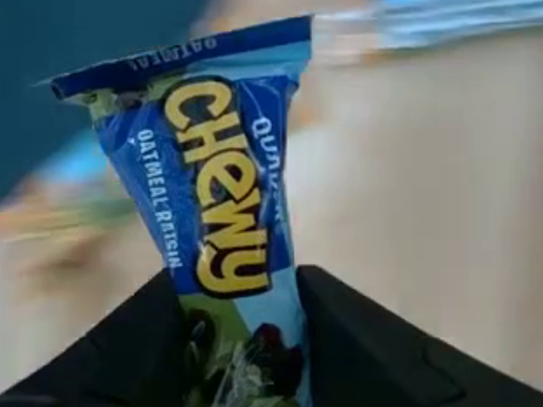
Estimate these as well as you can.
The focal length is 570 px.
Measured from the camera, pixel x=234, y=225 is 8 cm away.
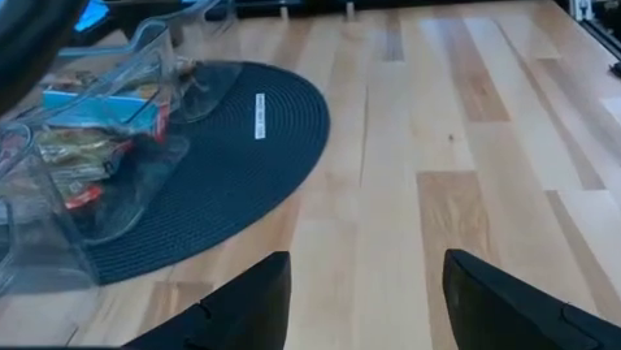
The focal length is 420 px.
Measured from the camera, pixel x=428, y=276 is 25 cm away.
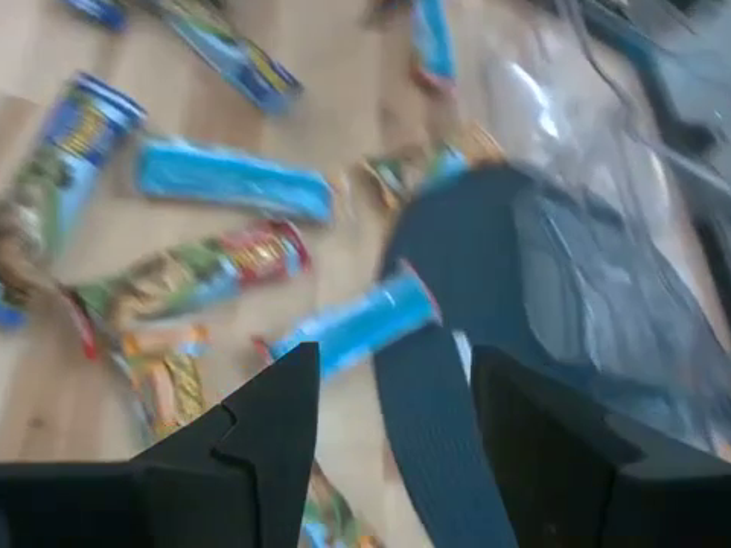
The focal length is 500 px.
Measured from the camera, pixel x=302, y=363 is 9 cm away.
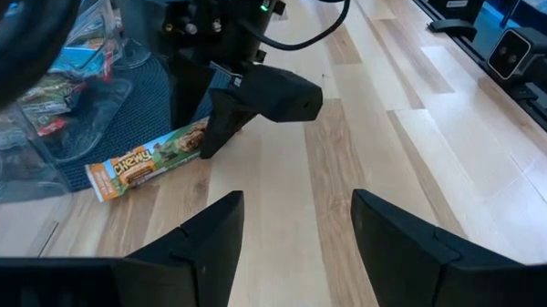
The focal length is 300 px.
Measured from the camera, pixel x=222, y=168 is 27 cm away.
